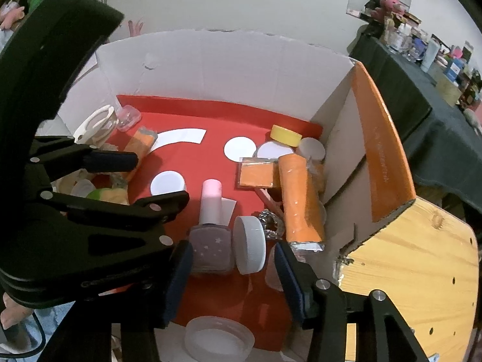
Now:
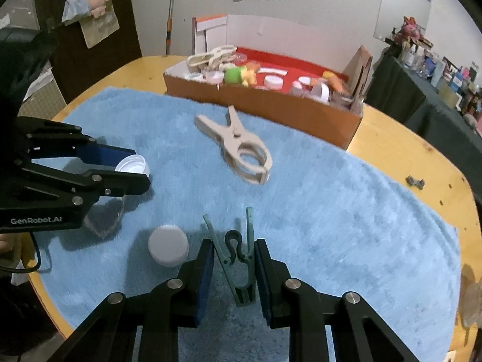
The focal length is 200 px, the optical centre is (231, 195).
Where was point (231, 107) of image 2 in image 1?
hidden
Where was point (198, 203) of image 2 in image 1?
out of view
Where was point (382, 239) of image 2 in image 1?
out of view
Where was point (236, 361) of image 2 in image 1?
out of view
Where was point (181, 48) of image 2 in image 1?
hidden
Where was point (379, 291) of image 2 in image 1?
out of view
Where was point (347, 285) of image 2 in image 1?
out of view
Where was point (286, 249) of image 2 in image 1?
out of view
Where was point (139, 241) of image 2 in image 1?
out of view
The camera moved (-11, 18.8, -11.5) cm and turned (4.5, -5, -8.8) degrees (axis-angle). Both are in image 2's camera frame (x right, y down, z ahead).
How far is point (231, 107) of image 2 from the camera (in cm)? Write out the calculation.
Same point in image 1: hidden, so can't triangulate
Depth by eye ≈ 22.6 cm
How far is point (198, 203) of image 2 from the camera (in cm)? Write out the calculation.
Same point in image 1: out of view, so can't triangulate
Depth by eye ≈ 17.4 cm
